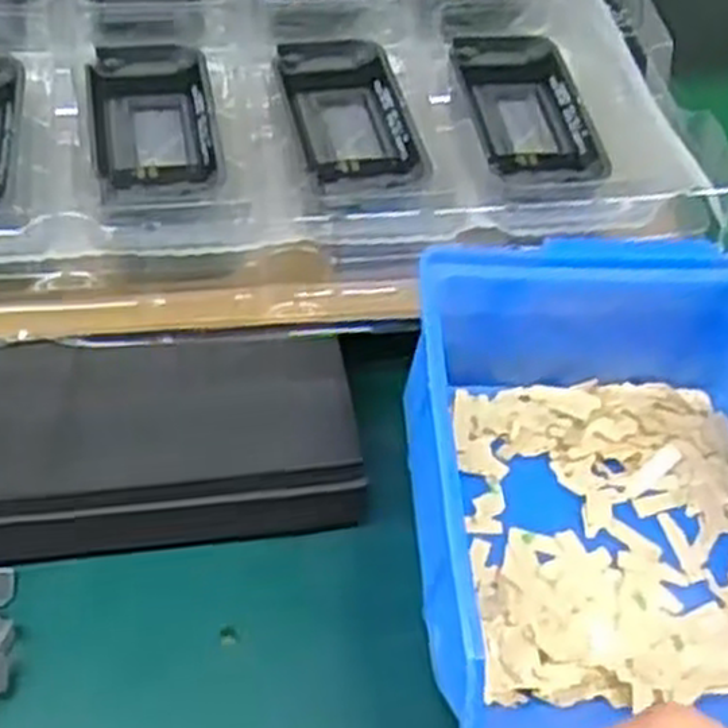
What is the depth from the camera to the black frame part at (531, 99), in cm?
33.0
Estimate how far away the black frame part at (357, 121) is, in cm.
32.5
